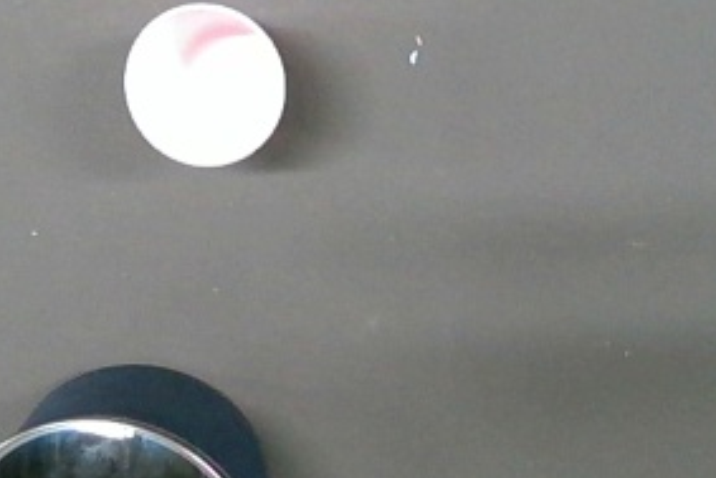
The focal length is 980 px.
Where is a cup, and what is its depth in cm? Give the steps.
Pixel: (206, 84)
Edge pixels: (206, 3), (206, 168)
Size in pixels = 168 − 3 = 165 px
Actual size ≈ 7.8 cm
Distance = focal length × actual size / size in pixels = 980 × 7.8 / 165 = 46.3 cm
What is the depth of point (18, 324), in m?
0.584
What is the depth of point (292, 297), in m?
0.568
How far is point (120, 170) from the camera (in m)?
0.556
